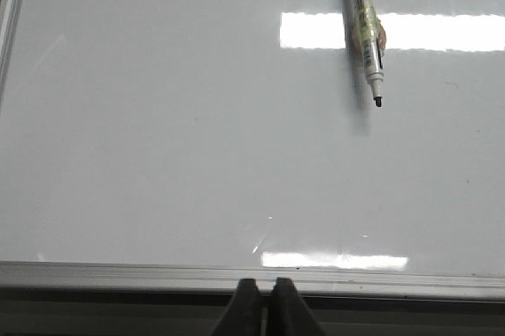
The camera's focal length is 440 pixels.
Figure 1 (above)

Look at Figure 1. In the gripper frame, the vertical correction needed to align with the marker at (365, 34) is six centimetres up.
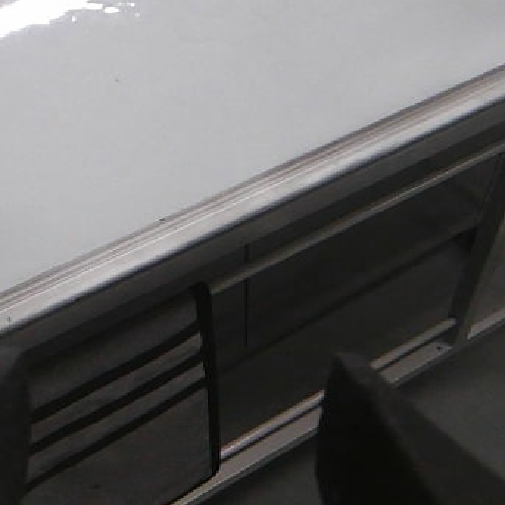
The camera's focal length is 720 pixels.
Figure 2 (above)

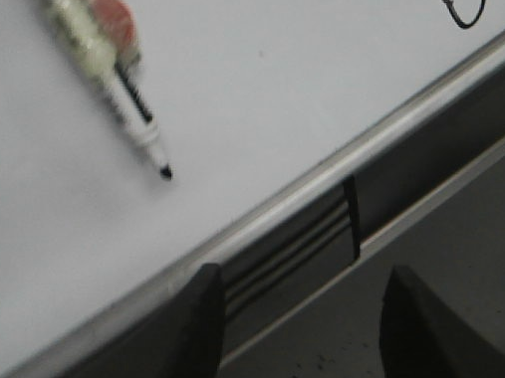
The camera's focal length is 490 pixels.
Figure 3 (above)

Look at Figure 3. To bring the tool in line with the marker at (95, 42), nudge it left.
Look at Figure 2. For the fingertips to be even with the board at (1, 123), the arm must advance twenty-three centimetres.
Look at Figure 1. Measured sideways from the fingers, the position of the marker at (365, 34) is eight centimetres right.
